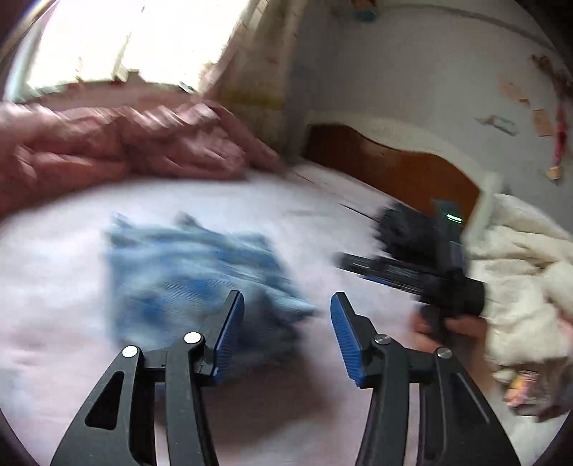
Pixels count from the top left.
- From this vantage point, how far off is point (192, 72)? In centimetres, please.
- It's about 101.4 centimetres away.
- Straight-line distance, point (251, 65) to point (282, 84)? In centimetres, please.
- I'd say 22.7 centimetres.
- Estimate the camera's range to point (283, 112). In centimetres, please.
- About 120.8 centimetres from the camera.
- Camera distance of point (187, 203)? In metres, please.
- I'd say 0.496 metres.
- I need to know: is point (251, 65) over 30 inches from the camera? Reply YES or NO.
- YES
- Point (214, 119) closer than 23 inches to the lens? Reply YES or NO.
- NO
